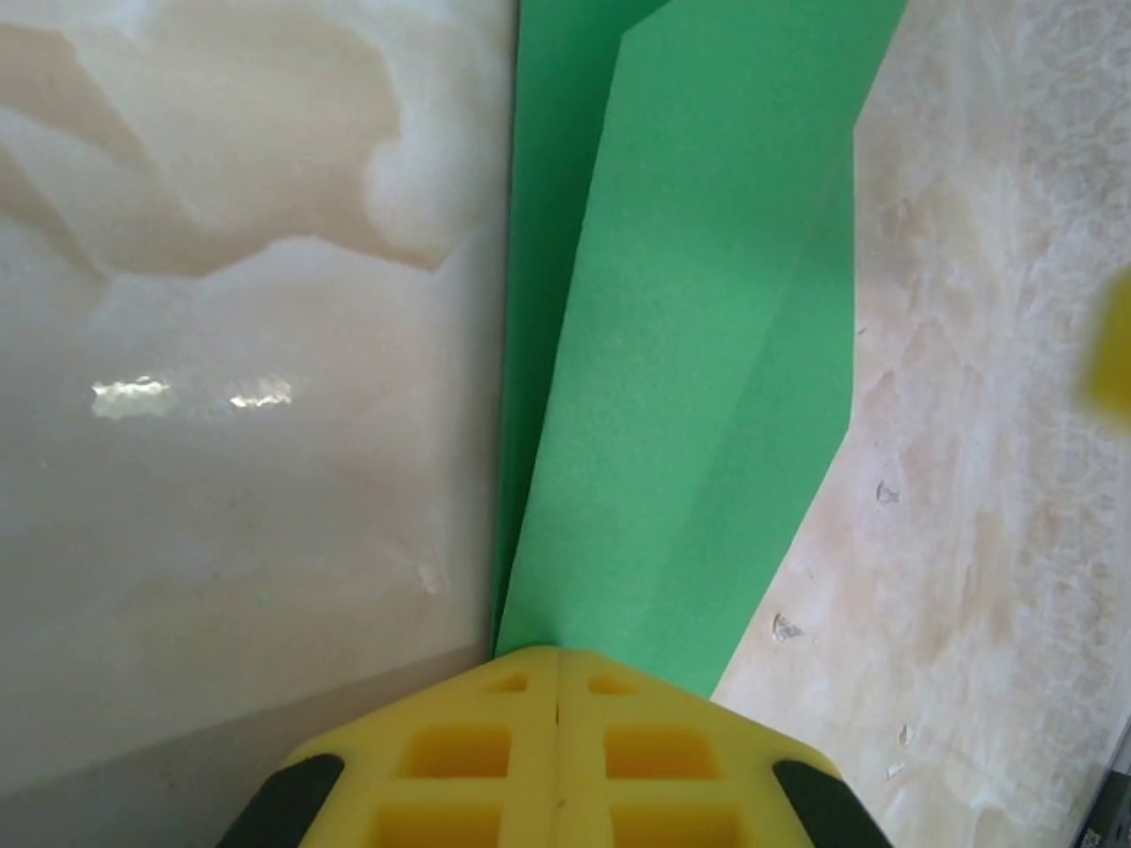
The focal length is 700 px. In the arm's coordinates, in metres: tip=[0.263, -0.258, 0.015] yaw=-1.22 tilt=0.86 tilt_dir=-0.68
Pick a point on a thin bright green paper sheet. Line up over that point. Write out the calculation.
Thin bright green paper sheet: at (697, 414)
Spot straight below the gripper: (537, 673)
Error right in the picture ≈ 0.028 m
Error up in the picture ≈ 0.036 m
Picture right, in the arm's axes = (cos(yaw), sin(yaw)) = (cos(-1.22), sin(-1.22)) = (0.344, -0.939)
Picture up, in the arm's axes = (-sin(yaw), cos(yaw)) = (0.939, 0.344)
Move = error right * picture right + error up * picture up = 0.028 * (0.344, -0.939) + 0.036 * (0.939, 0.344) = (0.043, -0.014) m
Goal = tip + move = (0.263, -0.258) + (0.043, -0.014) = (0.306, -0.272) m
Distance to move = sqrt(0.043^2 + (-0.014)^2) = 0.045 m
Lined up before moving (within 0.02 m)? 0.045 >= 0.02, so no
